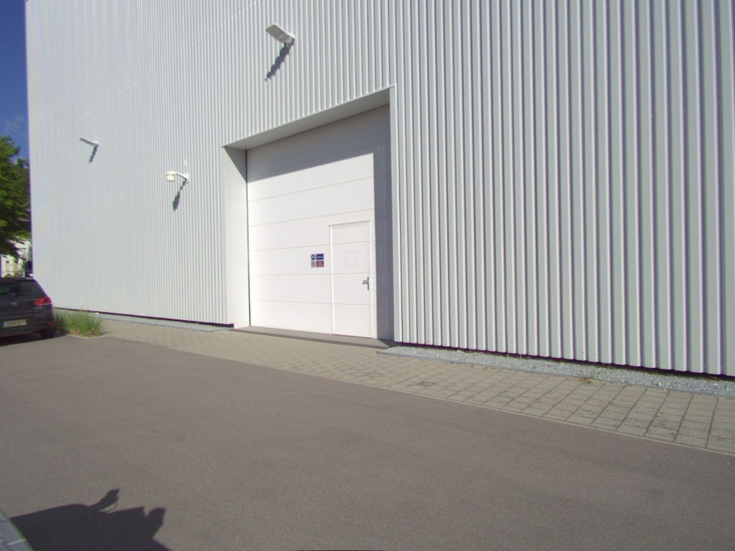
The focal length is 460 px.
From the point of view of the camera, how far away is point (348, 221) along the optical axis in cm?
928

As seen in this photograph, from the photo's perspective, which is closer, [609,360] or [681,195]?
[681,195]

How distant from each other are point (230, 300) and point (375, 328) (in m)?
4.08

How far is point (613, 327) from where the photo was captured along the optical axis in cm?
576

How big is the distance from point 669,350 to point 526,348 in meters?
1.61

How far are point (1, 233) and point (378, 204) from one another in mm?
37523

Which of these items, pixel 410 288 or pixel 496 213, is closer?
pixel 496 213

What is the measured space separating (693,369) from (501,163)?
335 cm

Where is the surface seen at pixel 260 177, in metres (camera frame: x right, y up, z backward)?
(-2.62, 2.32, -11.06)

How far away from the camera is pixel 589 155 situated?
5.88 m

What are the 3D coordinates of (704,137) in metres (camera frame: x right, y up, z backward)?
(3.64, 1.46, -5.16)

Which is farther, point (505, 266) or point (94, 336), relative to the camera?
point (94, 336)

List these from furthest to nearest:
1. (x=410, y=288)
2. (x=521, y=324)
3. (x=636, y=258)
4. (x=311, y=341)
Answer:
(x=311, y=341), (x=410, y=288), (x=521, y=324), (x=636, y=258)

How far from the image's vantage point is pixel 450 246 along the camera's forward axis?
23.4ft

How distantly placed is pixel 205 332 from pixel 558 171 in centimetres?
835

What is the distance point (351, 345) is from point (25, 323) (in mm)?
7249

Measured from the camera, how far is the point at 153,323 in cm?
1290

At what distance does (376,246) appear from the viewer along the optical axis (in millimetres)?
8862

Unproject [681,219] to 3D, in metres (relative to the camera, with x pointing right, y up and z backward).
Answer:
(3.48, 0.61, -5.29)

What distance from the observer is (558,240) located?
6.12m

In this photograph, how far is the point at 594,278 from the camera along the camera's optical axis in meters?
5.88

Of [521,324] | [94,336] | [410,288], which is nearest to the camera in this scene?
[521,324]

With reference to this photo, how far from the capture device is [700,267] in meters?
5.22
